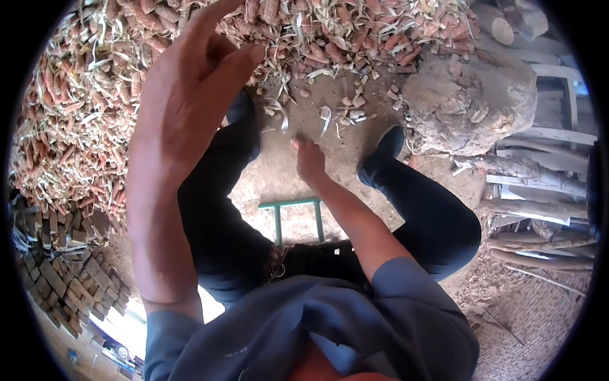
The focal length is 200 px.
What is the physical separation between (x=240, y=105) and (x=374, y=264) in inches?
23.37

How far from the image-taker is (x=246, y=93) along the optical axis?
0.573m

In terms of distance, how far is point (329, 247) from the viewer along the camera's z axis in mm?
517

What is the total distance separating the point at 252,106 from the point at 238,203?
0.385m

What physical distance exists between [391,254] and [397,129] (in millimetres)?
538

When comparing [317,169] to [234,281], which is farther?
[317,169]

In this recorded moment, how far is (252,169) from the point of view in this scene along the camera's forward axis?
716 millimetres

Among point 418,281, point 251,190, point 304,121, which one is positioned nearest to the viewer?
point 418,281

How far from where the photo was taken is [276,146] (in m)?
0.691

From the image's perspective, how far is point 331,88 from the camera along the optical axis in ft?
2.005

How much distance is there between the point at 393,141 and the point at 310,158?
0.326m

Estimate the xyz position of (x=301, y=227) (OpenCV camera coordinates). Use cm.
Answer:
(-2.0, 15.3, 83.5)

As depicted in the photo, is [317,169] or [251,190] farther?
[251,190]

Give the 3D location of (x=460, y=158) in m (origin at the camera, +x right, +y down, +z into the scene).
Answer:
(0.743, -0.158, 0.714)

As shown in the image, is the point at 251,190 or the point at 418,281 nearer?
the point at 418,281

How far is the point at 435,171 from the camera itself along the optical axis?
76.7 cm

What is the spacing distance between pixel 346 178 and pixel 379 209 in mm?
232

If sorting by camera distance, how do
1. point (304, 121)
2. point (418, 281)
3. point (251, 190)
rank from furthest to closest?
point (251, 190), point (304, 121), point (418, 281)

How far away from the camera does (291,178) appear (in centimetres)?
74.1

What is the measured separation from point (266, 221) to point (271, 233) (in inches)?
2.34

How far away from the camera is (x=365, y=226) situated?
0.364 metres

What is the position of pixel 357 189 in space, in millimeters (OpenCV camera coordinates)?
(214, -8, 782)

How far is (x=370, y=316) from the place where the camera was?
195 mm
